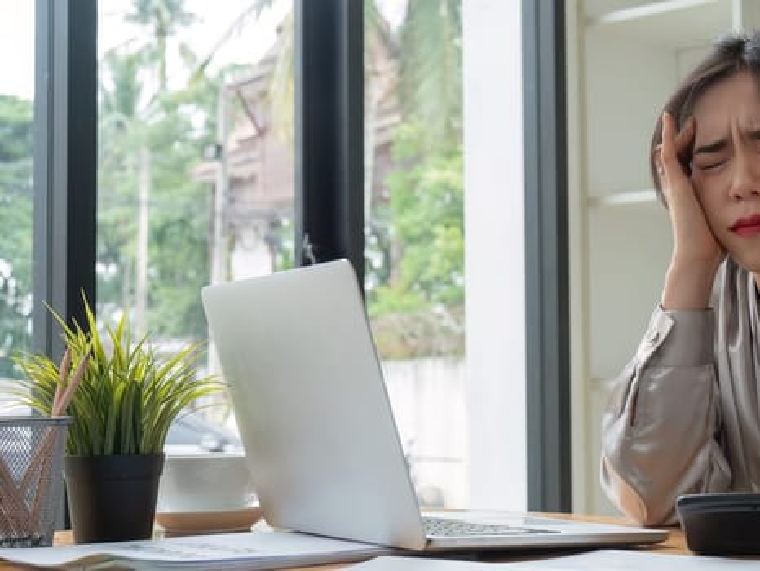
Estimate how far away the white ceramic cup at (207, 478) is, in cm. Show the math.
Edge pixels: (158, 491), (255, 491)
Physical span ≈ 10.5 cm
Span in pixels = 255 - 158 = 97 px
Focal length ≈ 1330 px
Distance from the camera = focal length · physical span / span in pixels = 1330 · 10.5 / 97 = 144.0 cm
